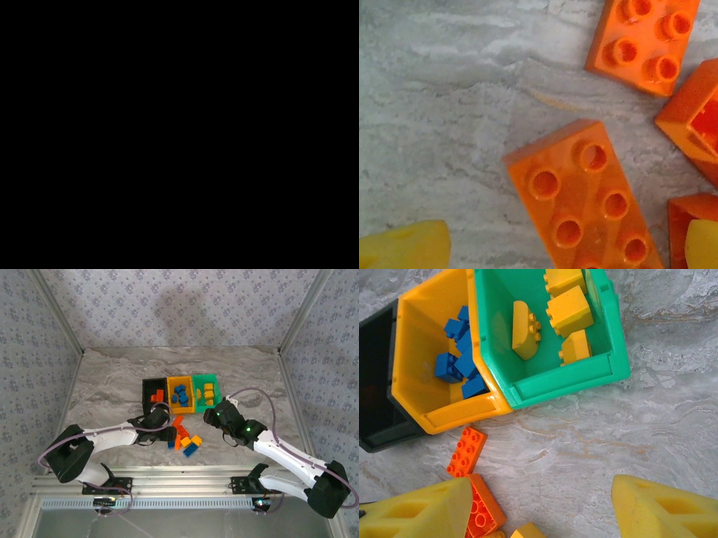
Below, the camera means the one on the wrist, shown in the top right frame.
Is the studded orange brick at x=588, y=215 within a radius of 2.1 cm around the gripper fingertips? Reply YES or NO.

YES

